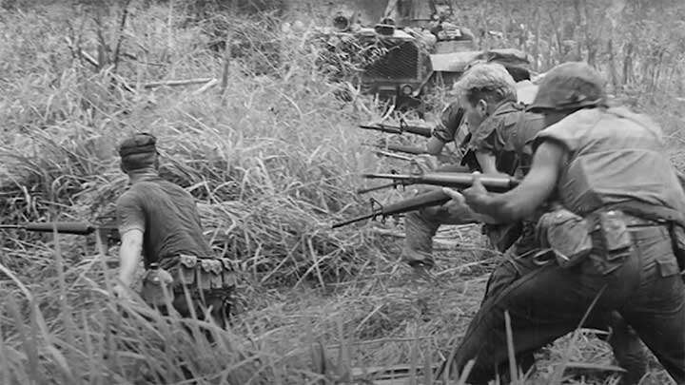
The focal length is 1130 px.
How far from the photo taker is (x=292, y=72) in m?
10.6

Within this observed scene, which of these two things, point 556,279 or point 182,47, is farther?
point 182,47

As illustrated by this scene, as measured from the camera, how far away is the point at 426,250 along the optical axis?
6809 mm

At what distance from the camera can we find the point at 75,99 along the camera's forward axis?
8984 mm

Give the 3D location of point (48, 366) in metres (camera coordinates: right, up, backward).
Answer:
(-0.87, -0.52, -3.37)

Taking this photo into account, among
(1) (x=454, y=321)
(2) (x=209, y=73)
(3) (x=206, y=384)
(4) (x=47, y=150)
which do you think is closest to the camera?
(3) (x=206, y=384)

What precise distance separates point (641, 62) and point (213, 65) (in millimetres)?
6160

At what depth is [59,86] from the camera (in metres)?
9.34

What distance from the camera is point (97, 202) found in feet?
24.6

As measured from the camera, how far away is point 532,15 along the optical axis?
1769 centimetres

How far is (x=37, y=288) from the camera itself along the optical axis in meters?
5.13

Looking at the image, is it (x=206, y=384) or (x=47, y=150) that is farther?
(x=47, y=150)

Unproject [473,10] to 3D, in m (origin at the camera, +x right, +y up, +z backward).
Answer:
(2.19, 3.04, -18.97)

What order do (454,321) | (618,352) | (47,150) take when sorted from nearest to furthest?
(618,352), (454,321), (47,150)

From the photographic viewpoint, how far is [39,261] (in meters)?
6.92

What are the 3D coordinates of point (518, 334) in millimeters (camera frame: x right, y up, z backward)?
(660, -533, -4262)

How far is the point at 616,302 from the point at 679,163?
6.19 m

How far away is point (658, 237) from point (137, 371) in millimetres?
1868

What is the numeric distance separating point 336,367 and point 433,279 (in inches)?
131

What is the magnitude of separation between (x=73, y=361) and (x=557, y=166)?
1798 millimetres

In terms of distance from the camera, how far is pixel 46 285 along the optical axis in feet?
13.4

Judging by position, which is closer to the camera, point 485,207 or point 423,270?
point 485,207

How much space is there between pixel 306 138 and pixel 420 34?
5421 millimetres
